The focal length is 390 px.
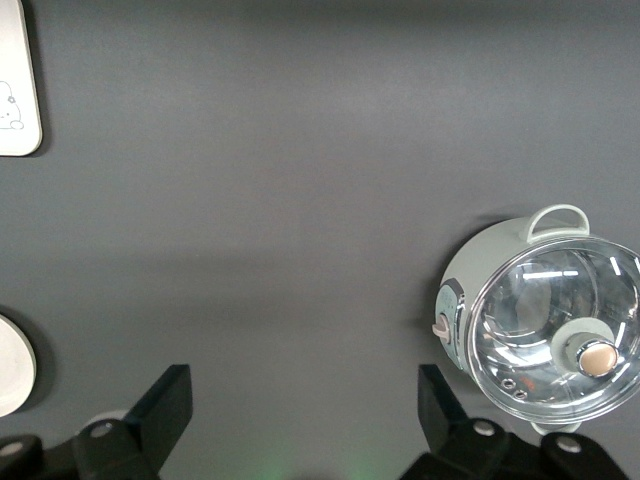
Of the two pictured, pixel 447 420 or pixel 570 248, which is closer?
pixel 447 420

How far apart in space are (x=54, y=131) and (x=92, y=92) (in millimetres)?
80

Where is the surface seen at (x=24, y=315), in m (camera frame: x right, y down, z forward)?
(-0.469, 0.116, 0.603)

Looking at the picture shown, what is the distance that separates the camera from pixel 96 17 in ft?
1.649

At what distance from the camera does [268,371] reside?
621 millimetres

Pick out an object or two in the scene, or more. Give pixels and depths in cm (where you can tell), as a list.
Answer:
- pale green pot (462, 300): 48.2 cm
- glass lid (551, 330)

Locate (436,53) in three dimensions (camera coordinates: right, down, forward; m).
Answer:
(0.151, -0.249, 0.508)

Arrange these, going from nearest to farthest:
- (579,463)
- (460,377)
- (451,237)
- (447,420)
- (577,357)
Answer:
(579,463) < (447,420) < (577,357) < (451,237) < (460,377)

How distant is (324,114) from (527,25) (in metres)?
0.287

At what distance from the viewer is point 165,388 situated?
0.131m

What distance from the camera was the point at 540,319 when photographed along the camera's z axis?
1.777 feet

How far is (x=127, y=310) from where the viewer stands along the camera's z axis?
1.964 ft

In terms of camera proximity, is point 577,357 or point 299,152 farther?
point 299,152

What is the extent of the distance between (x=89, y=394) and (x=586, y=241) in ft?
2.497

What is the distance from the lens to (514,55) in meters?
0.508

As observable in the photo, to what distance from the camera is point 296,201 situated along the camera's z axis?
1.824ft

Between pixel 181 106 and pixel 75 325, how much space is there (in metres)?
0.382

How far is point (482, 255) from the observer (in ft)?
1.618
